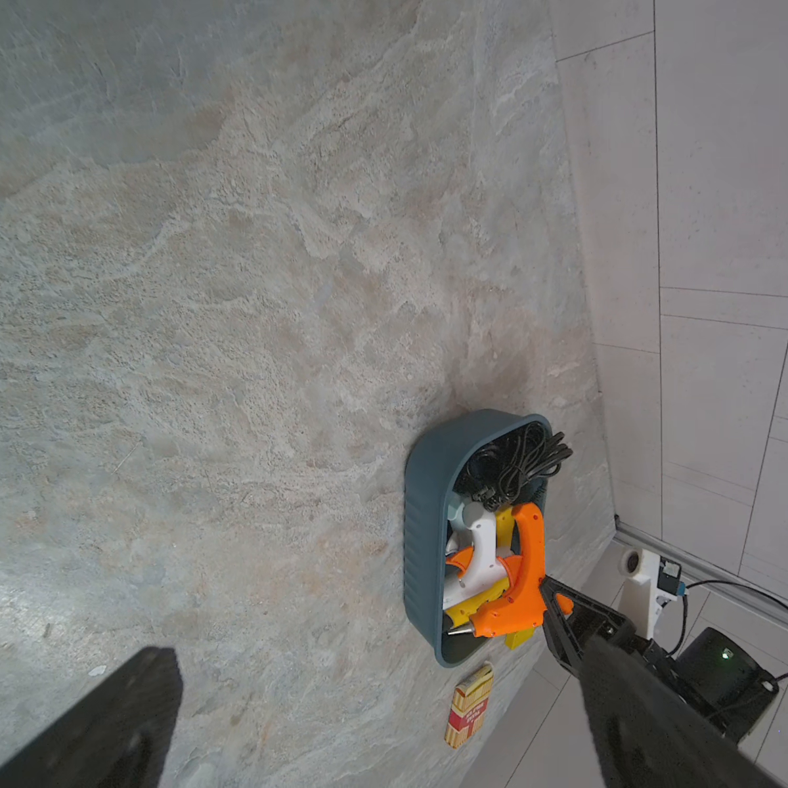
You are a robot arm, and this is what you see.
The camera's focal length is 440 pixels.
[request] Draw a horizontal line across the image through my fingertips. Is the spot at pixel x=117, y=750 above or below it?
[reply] Below
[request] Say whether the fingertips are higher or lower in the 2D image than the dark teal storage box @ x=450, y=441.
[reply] Lower
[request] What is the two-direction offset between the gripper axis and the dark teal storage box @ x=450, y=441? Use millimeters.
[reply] Right: 59 millimeters; down: 105 millimeters
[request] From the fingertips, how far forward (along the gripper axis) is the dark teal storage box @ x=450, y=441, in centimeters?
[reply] Around 26.9 centimeters
